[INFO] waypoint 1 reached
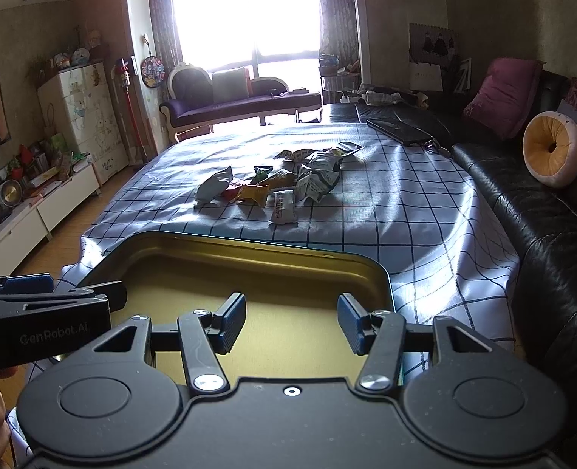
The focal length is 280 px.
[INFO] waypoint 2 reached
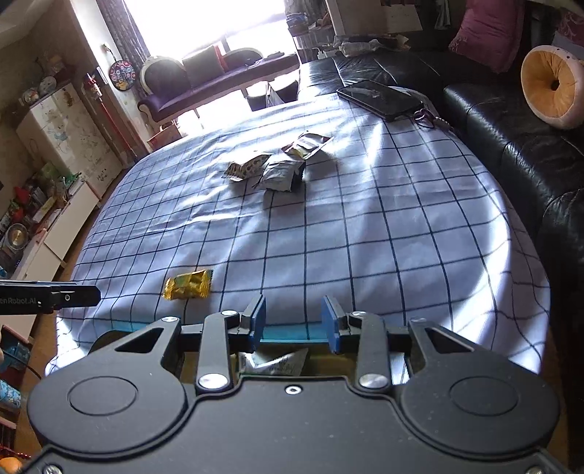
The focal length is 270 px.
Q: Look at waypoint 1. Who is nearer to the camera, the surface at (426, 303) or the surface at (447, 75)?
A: surface at (426, 303)
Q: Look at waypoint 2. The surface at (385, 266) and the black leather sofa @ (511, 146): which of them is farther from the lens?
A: black leather sofa @ (511, 146)
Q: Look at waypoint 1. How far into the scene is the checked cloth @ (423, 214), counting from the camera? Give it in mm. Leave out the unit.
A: 339
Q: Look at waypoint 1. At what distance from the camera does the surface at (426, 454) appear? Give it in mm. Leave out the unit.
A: 33
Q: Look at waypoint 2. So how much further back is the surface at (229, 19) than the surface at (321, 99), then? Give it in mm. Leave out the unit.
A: 1706
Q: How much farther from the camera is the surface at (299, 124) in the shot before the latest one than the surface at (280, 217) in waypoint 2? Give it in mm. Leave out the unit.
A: 362
